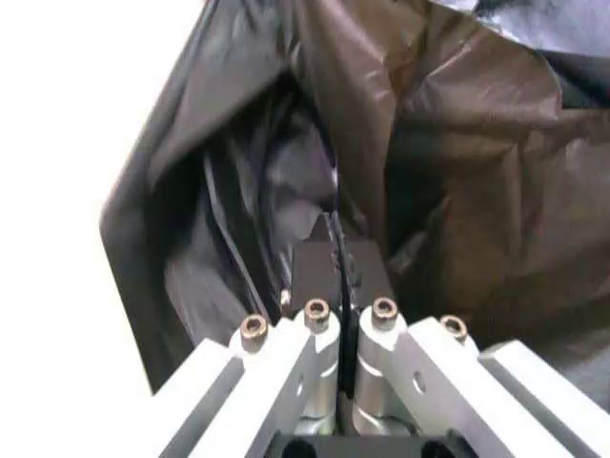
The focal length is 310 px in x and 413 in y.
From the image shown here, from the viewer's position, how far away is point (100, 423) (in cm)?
25.7

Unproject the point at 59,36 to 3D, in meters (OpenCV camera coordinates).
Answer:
(-0.164, -0.098, 0.207)

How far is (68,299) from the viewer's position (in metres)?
0.232

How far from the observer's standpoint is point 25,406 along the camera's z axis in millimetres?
227

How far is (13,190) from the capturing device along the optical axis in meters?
0.205

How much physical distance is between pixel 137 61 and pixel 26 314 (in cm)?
15.9

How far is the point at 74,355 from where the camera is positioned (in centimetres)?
24.0

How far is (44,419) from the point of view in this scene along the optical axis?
235mm

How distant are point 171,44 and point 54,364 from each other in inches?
8.13

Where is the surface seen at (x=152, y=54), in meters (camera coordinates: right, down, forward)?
(-0.117, -0.103, 0.240)

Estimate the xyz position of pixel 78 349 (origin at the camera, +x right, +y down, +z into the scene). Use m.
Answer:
(-0.176, 0.069, 0.241)

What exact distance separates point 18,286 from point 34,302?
0.013m

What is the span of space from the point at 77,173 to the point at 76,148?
0.044 feet

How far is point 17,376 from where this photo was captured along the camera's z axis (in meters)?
0.222

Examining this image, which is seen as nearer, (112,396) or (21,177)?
(21,177)

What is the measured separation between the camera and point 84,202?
0.750 feet

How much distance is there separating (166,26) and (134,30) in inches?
0.92

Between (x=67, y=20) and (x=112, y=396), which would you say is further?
(x=112, y=396)

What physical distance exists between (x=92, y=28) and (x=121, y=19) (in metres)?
0.020

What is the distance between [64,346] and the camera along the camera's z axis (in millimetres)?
235
